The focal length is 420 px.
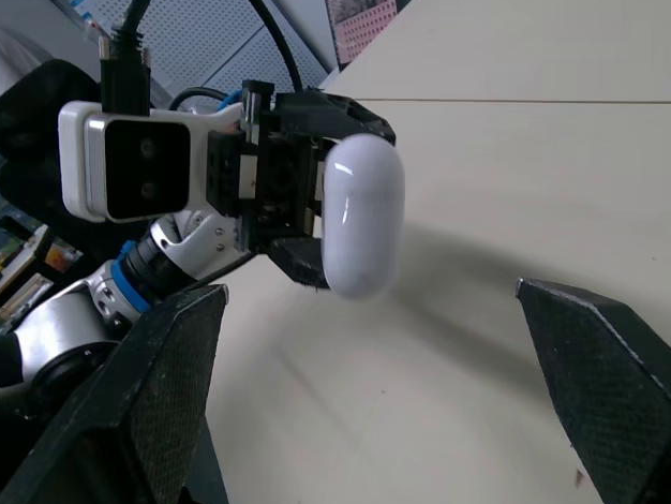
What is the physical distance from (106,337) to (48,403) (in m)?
0.054

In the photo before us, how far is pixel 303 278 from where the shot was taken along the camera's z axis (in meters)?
0.172

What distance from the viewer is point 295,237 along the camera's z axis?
0.192 metres

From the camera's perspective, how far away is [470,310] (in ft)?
0.824

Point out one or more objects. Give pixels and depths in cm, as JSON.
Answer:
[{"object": "case", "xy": [362, 215], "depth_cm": 10.5}]

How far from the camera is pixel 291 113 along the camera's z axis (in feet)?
0.570

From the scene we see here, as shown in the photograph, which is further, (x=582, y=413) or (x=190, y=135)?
(x=190, y=135)

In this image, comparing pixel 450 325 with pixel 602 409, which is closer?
pixel 602 409

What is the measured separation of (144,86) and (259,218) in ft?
0.239

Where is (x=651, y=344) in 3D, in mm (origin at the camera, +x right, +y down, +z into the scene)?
(51, 15, 65)

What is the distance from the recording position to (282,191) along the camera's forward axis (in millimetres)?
196

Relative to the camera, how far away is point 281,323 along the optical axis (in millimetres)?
368

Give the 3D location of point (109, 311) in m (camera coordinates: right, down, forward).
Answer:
(-0.167, 0.044, 0.307)

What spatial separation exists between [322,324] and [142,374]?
0.274 meters

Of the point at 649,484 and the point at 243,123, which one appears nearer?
the point at 649,484

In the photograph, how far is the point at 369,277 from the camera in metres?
0.111

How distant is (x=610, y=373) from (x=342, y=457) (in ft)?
0.678

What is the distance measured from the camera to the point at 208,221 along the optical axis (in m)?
0.279
